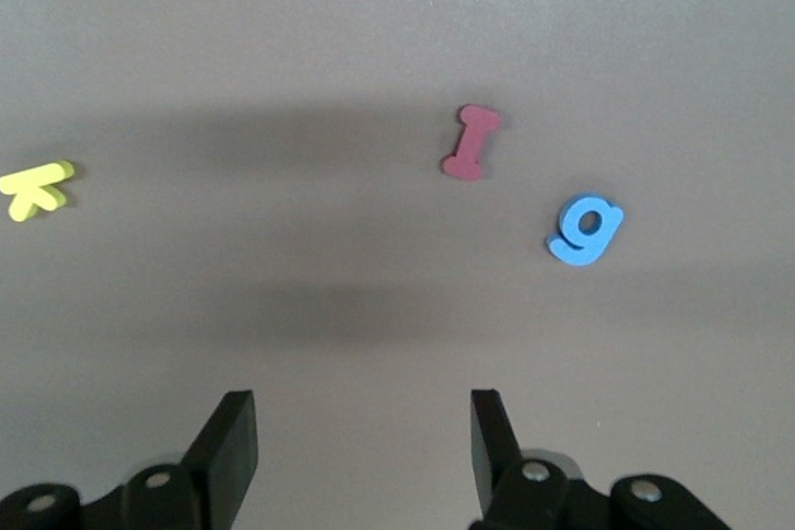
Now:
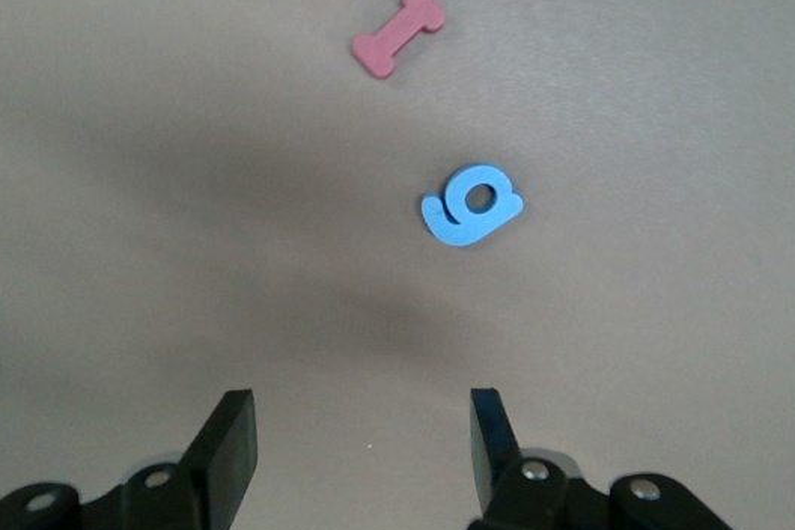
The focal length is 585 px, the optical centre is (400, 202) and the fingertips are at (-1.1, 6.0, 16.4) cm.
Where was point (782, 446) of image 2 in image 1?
out of view
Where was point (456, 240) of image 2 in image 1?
[585, 260]
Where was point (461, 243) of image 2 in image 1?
[589, 261]
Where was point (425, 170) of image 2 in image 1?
[537, 221]
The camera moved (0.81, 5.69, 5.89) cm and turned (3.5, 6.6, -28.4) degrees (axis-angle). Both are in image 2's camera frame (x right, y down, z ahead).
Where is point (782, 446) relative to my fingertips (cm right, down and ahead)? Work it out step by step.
Match in image 1: out of view, so can't triangulate
Estimated depth ≈ 22.1 cm
Right of the camera ≈ 14.6 cm
Down from the camera ≈ 9.4 cm
From the fingertips = (right, down, depth) − fingertips = (14.6, 9.4, 22.1) − (-1.1, 6.0, 16.4) = (15.7, 3.4, 5.7) cm
If I closed now, would that point be between the fingertips? no
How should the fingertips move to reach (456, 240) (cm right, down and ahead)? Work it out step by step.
Match in image 1: (585, 260)
Lens distortion: small
Without the rotation = (585, 260) rotated by (-3.5, -6.6, 28.4) degrees = (460, 357)
Disparity in y = 357 − 240 = 117 px
Pixels from centre = 357 − 202 = 155 px
Depth = (focal length × move down − pixels from centre × move ahead) ÷ disparity = (585 × 5.69 − 155 × 5.89) ÷ 117 = (3328.65 − 912.95) ÷ 117 = 2415.7 ÷ 117 = 20.6 cm
Right of the camera = (x − centre x) × depth ÷ focal length = (456 − 400) × 20.6 ÷ 585 = 2.0 cm
Down from the camera = (y − centre y) × depth ÷ focal length = (240 − 202) × 20.6 ÷ 585 = 1.3 cm
From the fingertips = (right, down, depth) − fingertips = (2.0, 1.3, 20.6) − (-1.1, 6.0, 16.4) = (3.1, -4.7, 4.2) cm
If I closed now, would that point be between the fingertips? no
